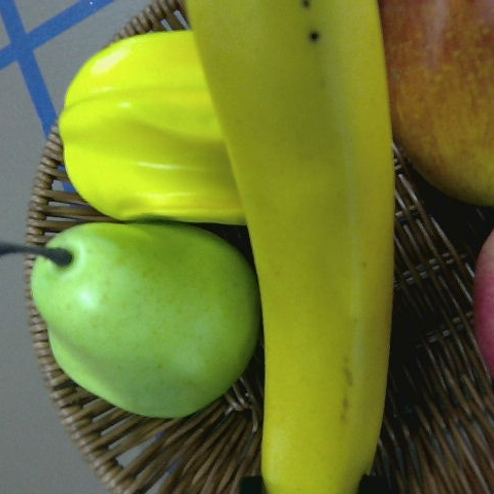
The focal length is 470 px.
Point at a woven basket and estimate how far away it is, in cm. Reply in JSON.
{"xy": [453, 437], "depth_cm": 18.6}
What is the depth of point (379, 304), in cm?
11.7
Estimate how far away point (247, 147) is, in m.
0.10
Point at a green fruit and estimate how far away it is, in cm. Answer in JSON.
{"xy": [151, 311], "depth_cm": 14.5}
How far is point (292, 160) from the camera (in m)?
0.10
